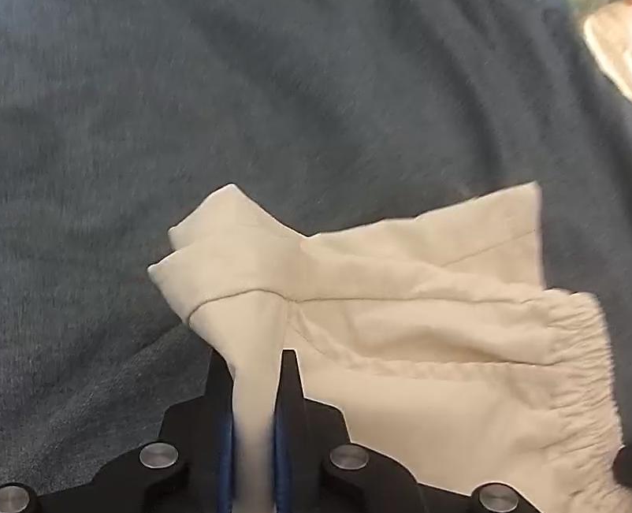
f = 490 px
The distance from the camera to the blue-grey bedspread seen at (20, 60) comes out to 198 mm.
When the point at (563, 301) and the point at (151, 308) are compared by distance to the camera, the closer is the point at (151, 308).
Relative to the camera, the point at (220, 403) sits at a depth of 96 mm.
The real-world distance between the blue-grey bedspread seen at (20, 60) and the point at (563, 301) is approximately 281 mm.
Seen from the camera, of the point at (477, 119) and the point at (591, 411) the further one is the point at (477, 119).
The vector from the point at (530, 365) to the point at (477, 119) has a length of 164 mm.
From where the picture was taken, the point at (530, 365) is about 176 mm away.
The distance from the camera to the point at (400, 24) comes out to 322 mm.
